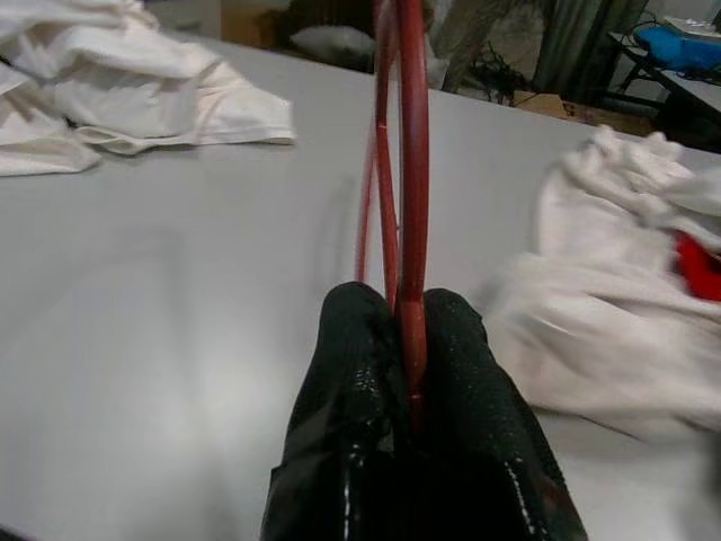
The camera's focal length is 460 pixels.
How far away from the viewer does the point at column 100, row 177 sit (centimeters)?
approximately 34.4 cm
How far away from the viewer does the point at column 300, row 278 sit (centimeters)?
approximately 28.2 cm
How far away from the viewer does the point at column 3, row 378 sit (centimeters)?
approximately 20.0 cm
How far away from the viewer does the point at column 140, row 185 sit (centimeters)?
approximately 34.4 cm
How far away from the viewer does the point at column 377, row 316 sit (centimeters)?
approximately 7.7 cm
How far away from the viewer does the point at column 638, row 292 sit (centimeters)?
approximately 23.7 cm
